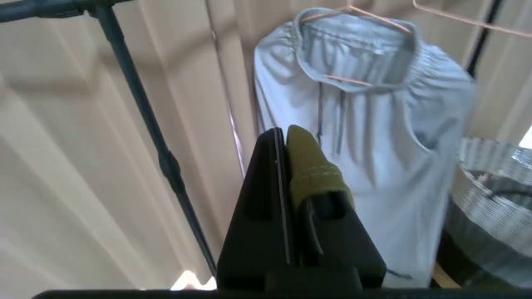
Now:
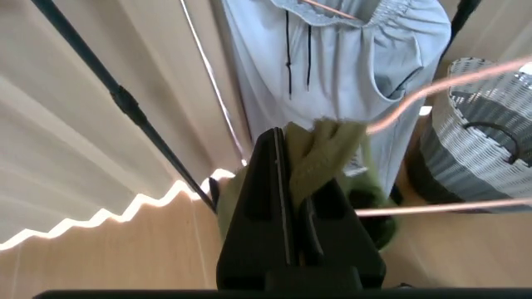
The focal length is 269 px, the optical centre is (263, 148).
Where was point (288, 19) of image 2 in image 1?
[322, 93]
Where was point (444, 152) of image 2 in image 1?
[474, 228]
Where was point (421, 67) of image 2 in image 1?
[453, 119]
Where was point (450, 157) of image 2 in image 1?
[482, 232]
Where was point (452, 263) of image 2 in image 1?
out of view
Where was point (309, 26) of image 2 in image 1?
[342, 96]
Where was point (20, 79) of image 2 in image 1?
[63, 155]
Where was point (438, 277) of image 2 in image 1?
out of view
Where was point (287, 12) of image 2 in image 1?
[321, 85]
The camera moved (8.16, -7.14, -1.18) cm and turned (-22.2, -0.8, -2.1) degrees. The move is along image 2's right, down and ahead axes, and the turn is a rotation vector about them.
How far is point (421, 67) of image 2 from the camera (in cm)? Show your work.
Match in image 1: (453, 119)
Lens distortion: small
Without the rotation = (453, 119) rotated by (22.2, 0.8, 2.1) degrees = (486, 10)
Parallax in x = 486 − 421 = 65 px
Pixels from centre = 486 − 263 = 223 px
Depth = (focal length × move right − pixels from centre × move ahead) / parallax = (269 × 8.16 − 223 × (-1.18)) / 65 = (2195.04 − (-263.14)) / 65 = 2458.18 / 65 = 37.8 cm
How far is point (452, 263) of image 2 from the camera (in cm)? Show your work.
Match in image 1: out of view, so can't triangulate
Depth by eye ≈ 100.7 cm
